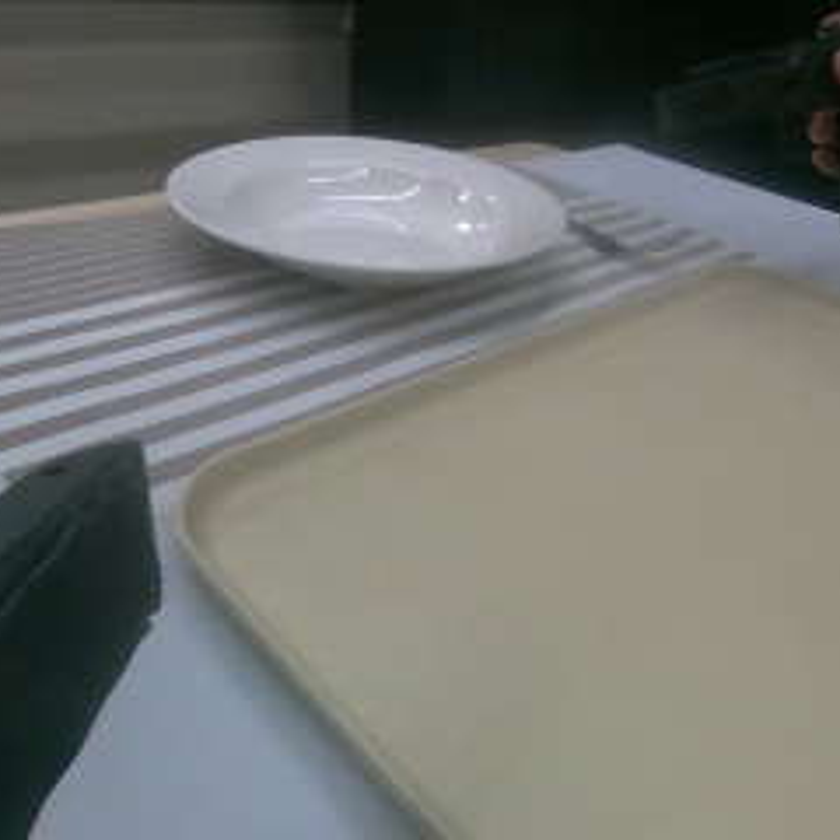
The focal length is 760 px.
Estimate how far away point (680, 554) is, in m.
0.245
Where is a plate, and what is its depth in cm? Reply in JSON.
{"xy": [369, 211], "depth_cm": 46.8}
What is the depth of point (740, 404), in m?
0.329
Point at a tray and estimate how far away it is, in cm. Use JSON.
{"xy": [540, 554], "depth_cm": 23.8}
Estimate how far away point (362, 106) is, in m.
1.616
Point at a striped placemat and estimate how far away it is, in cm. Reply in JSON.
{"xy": [103, 330], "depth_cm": 32.8}
